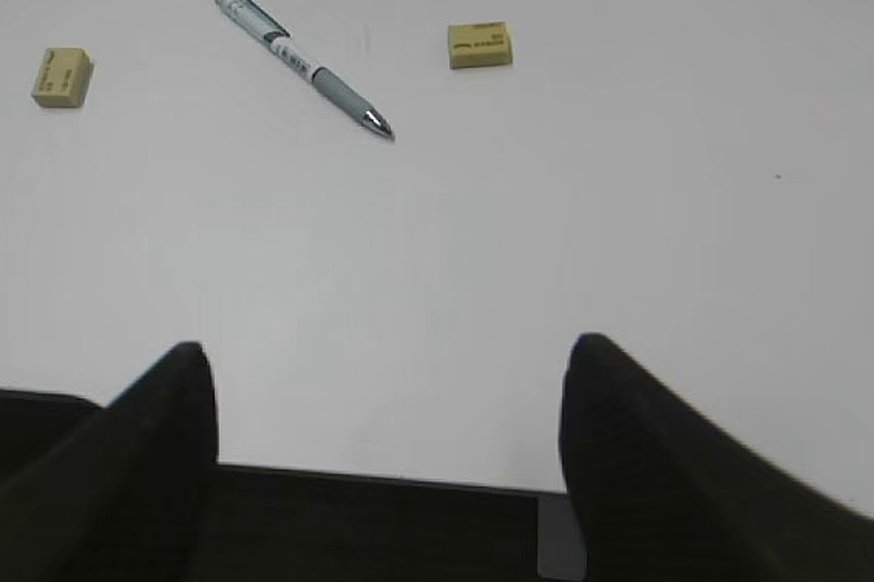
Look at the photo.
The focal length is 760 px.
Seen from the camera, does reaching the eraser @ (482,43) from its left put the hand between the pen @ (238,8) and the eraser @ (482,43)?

yes

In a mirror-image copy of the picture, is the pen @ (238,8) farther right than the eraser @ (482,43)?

yes

